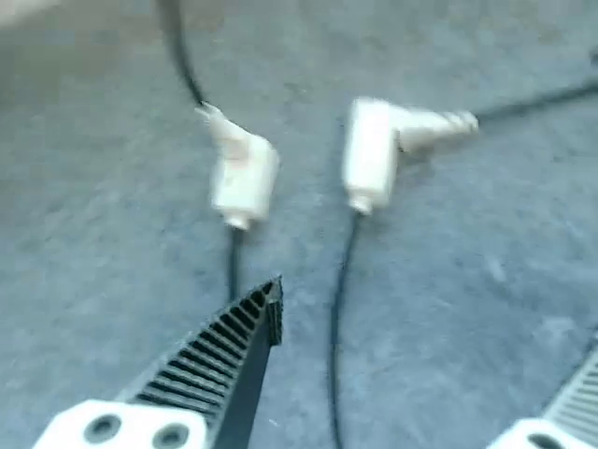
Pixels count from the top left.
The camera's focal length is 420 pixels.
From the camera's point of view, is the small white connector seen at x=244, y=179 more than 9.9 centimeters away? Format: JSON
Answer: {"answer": true}
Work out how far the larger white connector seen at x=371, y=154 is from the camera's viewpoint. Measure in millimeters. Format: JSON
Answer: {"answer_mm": 211}
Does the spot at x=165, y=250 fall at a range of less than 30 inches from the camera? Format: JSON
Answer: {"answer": true}
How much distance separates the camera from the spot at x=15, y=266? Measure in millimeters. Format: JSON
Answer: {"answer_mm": 336}
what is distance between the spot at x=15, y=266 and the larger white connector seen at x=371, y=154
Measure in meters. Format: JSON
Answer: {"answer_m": 0.30}
